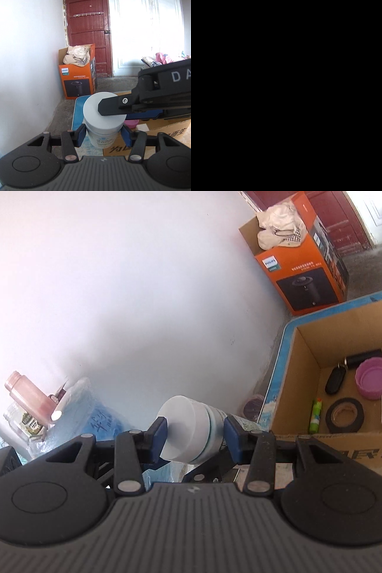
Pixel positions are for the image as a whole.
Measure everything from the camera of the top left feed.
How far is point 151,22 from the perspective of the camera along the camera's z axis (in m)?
1.650

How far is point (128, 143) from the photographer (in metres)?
0.095

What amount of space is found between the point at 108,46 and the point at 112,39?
172 millimetres

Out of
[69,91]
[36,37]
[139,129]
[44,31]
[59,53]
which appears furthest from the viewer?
[69,91]

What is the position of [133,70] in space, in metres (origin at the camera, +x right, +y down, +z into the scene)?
(0.786, -0.541, 2.172)

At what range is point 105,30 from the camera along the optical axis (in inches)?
71.90

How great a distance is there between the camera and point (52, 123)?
1199 mm

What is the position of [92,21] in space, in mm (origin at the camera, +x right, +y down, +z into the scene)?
(-86, -1424, 1752)

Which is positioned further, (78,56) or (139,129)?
(78,56)

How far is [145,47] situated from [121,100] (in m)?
2.309

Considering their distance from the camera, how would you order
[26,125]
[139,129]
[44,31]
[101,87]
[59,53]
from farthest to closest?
[101,87] > [59,53] > [44,31] > [26,125] > [139,129]

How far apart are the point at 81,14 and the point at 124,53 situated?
1.179m

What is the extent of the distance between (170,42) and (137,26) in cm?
83.1

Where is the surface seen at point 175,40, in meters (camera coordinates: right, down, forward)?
(1.748, -1.275, 1.738)

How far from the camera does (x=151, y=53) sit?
77.42 inches

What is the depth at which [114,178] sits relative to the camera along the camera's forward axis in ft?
0.137

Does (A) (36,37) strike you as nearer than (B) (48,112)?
Yes

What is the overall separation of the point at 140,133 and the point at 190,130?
0.457m

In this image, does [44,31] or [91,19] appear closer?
[44,31]

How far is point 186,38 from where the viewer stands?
1655 mm

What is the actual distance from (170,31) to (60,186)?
8.893 ft

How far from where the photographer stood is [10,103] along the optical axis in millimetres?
632

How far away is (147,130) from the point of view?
35.4 cm
